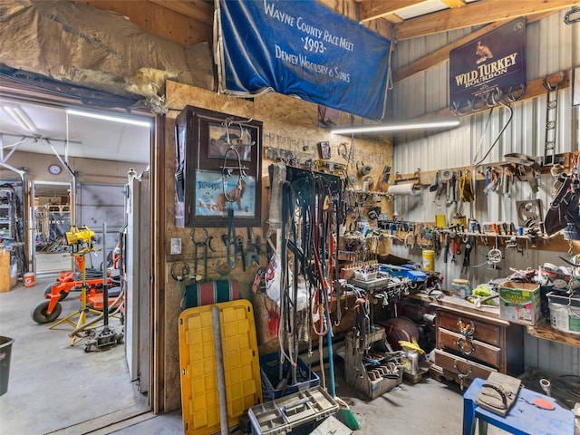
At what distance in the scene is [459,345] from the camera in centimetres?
265

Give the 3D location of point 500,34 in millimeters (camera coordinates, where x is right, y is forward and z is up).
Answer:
(2282, 2922, 1978)

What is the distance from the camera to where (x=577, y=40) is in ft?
8.07

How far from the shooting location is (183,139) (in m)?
2.10

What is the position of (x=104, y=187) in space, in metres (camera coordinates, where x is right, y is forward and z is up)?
(-5.73, 8.34, 0.94)

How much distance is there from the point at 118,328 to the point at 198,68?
392cm

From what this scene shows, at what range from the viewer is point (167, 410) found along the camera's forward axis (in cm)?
228

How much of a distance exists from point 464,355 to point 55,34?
4262 mm

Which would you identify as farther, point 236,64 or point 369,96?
point 369,96

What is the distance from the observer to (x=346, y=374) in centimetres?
281

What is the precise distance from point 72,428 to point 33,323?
317 centimetres

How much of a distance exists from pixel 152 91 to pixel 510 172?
11.7 ft

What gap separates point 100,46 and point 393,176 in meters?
3.70

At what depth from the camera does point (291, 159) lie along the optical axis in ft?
9.87

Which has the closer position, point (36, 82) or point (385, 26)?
point (36, 82)

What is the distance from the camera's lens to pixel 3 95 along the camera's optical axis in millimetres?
1866

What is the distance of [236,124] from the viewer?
2.27 metres

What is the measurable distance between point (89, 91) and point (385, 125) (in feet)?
9.80

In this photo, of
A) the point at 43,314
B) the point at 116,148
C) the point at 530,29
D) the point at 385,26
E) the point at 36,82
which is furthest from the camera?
the point at 116,148

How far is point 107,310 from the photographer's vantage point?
3727mm

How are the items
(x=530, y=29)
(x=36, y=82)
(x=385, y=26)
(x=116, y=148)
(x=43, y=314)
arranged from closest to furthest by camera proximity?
(x=36, y=82) → (x=530, y=29) → (x=385, y=26) → (x=43, y=314) → (x=116, y=148)

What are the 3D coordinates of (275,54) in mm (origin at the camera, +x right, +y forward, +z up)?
(-135, 2598, 1566)

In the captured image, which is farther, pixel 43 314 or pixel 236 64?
pixel 43 314
